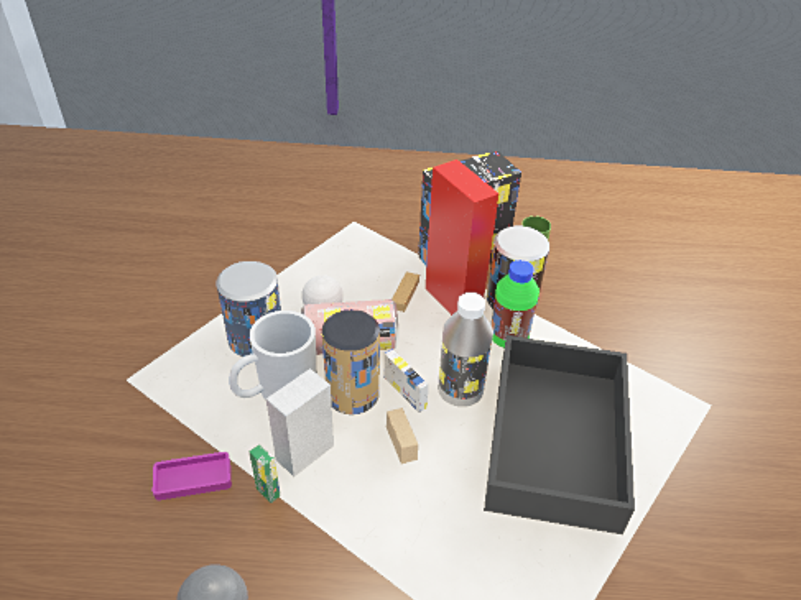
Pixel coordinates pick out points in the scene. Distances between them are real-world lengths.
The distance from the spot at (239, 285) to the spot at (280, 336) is 8.0 cm.
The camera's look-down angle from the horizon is 43 degrees.
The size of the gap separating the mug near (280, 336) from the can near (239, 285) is 2.1 cm.
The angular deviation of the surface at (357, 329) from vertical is 90 degrees.
